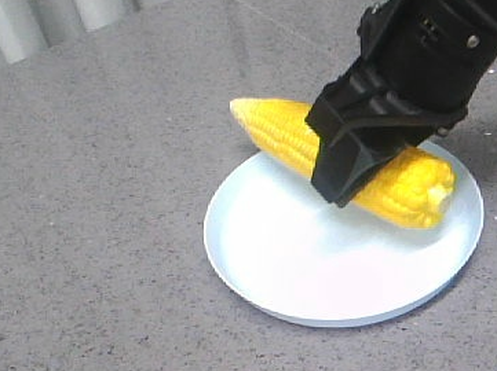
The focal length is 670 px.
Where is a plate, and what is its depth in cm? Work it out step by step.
Location: (315, 263)
Opposite edges: (206, 246), (482, 228)
Apparent size = √((482 − 206)² + (246 − 228)²) = 277 px
True size ≈ 17.6 cm
Depth = focal length × true size ÷ apparent size = 670 × 17.6 ÷ 277 = 42.6 cm
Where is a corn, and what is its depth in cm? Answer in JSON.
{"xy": [408, 193], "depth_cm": 39.8}
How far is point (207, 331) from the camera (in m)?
0.411
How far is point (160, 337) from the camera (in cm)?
41.3
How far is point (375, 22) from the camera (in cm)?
36.4
